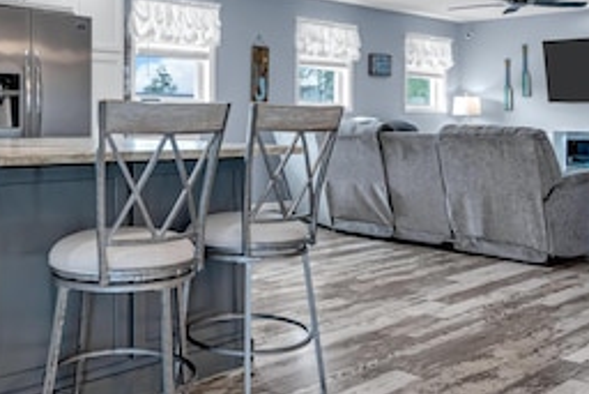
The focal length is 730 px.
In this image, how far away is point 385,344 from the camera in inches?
134

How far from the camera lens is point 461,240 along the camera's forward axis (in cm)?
569

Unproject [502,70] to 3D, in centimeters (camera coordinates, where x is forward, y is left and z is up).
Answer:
(1032, -282, 178)

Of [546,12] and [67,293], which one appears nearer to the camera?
[67,293]

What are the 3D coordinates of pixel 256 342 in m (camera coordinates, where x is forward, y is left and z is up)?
(3.36, 0.19, -0.64)

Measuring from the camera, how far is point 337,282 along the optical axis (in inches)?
180

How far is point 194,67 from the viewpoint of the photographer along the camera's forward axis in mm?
7180

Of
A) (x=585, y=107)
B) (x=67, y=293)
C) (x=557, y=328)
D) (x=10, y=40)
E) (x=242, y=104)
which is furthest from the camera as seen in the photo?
(x=585, y=107)

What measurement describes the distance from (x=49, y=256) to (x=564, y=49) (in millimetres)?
8680

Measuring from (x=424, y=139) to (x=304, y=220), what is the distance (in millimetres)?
3064

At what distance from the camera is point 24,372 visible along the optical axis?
230cm

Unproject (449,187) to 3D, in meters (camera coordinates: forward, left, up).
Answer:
(5.60, -1.12, 0.09)

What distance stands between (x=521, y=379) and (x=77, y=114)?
3.65 meters

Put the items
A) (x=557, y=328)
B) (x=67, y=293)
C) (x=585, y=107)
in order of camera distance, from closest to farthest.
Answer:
(x=67, y=293), (x=557, y=328), (x=585, y=107)

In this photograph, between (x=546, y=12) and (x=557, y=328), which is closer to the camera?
(x=557, y=328)

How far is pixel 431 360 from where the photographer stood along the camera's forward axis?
323 cm

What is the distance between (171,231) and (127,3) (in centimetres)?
450

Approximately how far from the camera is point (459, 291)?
14.7ft

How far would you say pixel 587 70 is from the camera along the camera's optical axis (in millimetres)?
9403

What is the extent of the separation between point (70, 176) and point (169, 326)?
25.3 inches

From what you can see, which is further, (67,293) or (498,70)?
(498,70)

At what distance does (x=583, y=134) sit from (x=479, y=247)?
15.3 ft

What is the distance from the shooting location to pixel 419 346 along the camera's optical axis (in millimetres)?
3412
